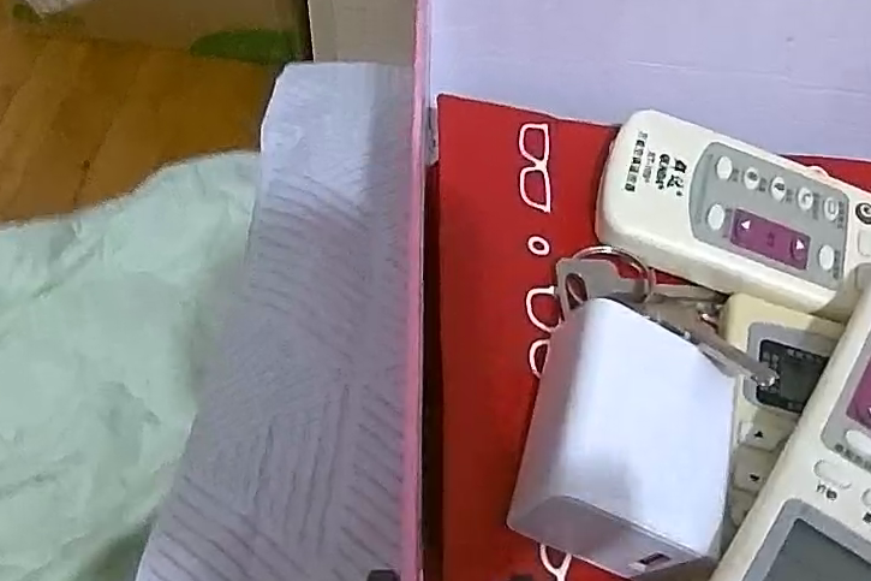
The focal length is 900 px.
If the white charger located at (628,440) were slid straight up to the top edge of the photo, would it still be in the right half?
Answer:
yes
To drag the white charger away from the centre of the photo, which way should it be pulled, right or left?
Answer:
right
